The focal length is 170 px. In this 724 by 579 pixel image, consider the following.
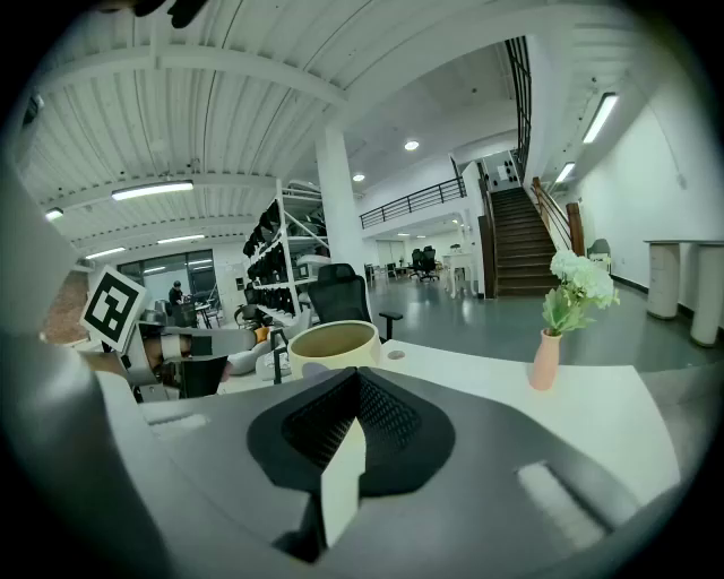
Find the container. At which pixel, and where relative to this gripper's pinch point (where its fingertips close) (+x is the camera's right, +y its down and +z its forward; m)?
(334, 340), offset (-0.055, 0.084, 0.293)

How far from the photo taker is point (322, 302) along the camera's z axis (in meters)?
1.38

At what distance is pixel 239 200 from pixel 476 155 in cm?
668.1

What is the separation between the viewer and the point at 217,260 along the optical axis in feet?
13.62

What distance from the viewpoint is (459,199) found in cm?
462.3

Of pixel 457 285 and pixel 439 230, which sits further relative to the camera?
pixel 439 230

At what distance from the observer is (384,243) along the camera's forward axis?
6.50 meters

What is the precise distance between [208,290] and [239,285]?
1.02 meters

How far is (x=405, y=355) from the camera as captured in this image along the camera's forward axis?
0.52 m

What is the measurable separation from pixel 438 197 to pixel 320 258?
5.52 metres

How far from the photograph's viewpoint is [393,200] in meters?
6.36

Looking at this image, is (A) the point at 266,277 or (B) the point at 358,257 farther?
(A) the point at 266,277

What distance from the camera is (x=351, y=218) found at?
5.294ft

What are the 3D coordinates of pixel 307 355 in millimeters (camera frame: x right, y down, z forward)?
(-116, 157, 351)

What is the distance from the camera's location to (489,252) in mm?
2173

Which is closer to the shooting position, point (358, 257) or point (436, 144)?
point (358, 257)

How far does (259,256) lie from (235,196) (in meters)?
2.05

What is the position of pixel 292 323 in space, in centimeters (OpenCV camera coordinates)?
(-58.8, 34.8, 141.7)
